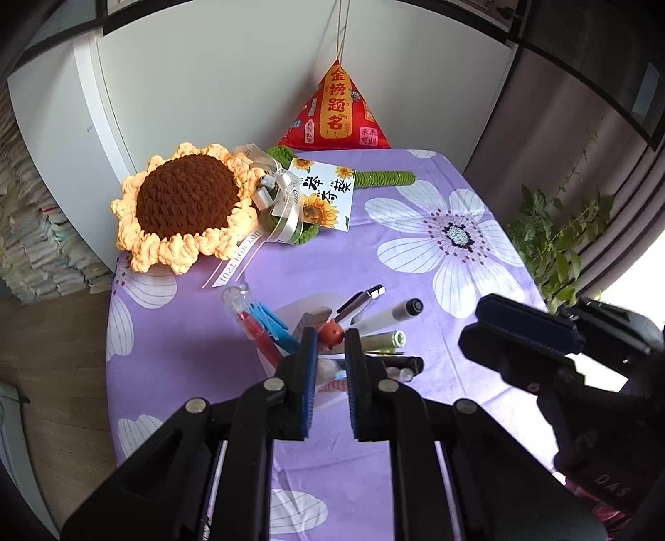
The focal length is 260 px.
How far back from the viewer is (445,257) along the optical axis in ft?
1.034

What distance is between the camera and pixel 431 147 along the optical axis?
0.709 metres

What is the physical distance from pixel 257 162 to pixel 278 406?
282 millimetres

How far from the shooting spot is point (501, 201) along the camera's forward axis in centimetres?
75.3

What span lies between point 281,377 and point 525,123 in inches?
36.64

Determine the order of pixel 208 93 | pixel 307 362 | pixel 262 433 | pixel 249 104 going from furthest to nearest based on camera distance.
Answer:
pixel 249 104, pixel 208 93, pixel 307 362, pixel 262 433

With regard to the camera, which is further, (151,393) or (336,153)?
(336,153)

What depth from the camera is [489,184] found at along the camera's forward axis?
2.571 feet

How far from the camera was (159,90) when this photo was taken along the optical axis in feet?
1.098

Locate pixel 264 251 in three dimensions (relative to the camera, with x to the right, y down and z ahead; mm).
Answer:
(-81, -24, 287)

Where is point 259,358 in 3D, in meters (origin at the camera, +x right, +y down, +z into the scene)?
(-0.071, 0.082, 0.225)

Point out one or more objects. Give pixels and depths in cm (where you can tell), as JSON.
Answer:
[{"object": "white marker", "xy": [395, 314], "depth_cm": 11.8}, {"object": "silver-tipped pen", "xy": [360, 300], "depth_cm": 14.2}, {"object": "desk", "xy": [187, 333], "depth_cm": 22.7}, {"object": "translucent pen cup", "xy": [306, 306]}, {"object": "orange-topped pen", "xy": [331, 332], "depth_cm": 12.1}, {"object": "green-tinted pen", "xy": [385, 339], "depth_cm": 13.3}]

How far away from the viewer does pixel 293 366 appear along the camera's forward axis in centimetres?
9.2

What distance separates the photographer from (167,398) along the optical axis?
188 millimetres

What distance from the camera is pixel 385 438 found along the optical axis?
67 mm

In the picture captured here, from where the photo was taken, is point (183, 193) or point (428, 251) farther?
point (428, 251)

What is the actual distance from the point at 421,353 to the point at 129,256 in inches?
15.03

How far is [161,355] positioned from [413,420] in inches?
9.97
